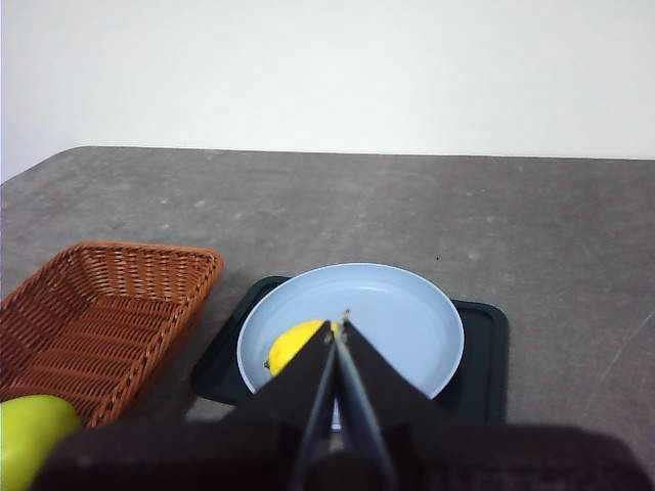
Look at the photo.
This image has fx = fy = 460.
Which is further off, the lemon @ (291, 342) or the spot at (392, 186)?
The spot at (392, 186)

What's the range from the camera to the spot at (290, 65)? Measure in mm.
766 millimeters

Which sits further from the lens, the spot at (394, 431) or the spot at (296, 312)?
The spot at (296, 312)

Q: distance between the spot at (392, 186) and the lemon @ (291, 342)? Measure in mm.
387 millimeters

